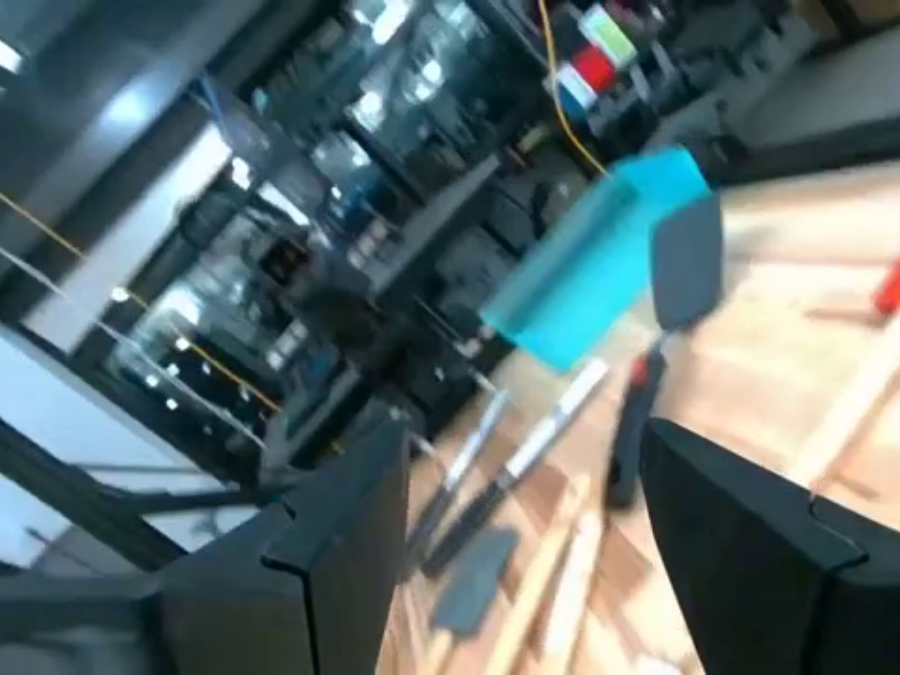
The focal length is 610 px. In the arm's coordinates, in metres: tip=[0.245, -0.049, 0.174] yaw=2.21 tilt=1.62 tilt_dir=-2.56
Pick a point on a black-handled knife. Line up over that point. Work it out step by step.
Black-handled knife: at (467, 525)
Where the gripper would land: below the picture
Error right in the picture: about -0.196 m
Error up in the picture: about 0.355 m
Picture right, in the arm's axes = (cos(yaw), sin(yaw)) = (cos(2.21), sin(2.21)) = (-0.597, 0.803)
Picture up, in the arm's axes = (-sin(yaw), cos(yaw)) = (-0.803, -0.597)
Move = error right * picture right + error up * picture up = -0.196 * (-0.597, 0.803) + 0.355 * (-0.803, -0.597) = (-0.168, -0.369) m
New position = tip + move = (0.245, -0.049) + (-0.168, -0.369) = (0.077, -0.418) m
Distance to move = sqrt((-0.168)^2 + (-0.369)^2) = 0.405 m
Lined up already (within 0.02 m)? 0.405 >= 0.02, so no
